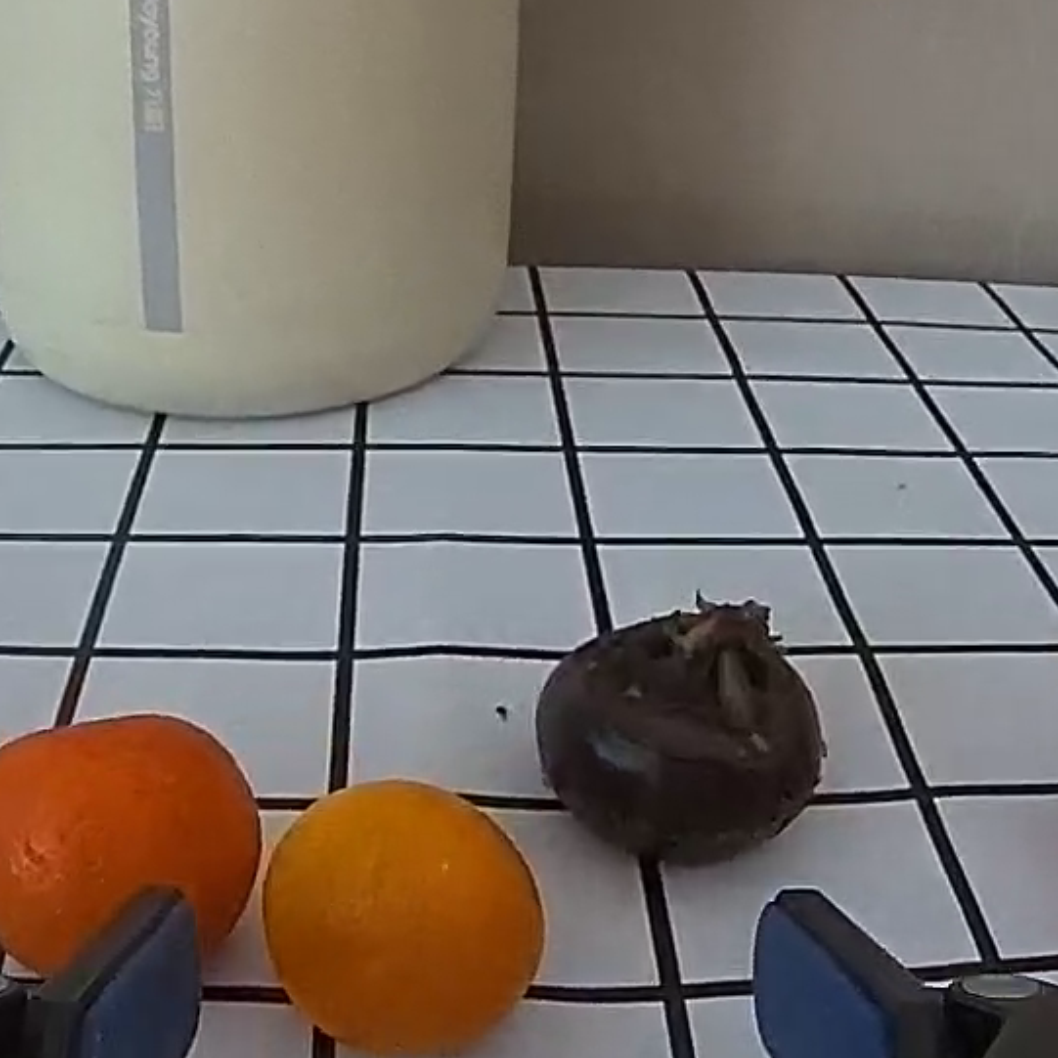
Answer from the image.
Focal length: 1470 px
On the screen, to get to the dark brown fruit at (679, 740), which vertical direction does the yellow-orange fruit at (399, 912) need to take? Return JSON. -> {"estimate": "up"}
Is the dark brown fruit at (679, 740) too wide to fit between gripper fingers that open to 7 centimeters? Return JSON. -> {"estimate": false}
To get to the dark brown fruit at (679, 740) in this view, which way must the yellow-orange fruit at (399, 912) slide, left or right? Return JSON. -> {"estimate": "right"}
I'm curious, is the yellow-orange fruit at (399, 912) narrower than 2 centimeters? Return JSON. -> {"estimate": false}
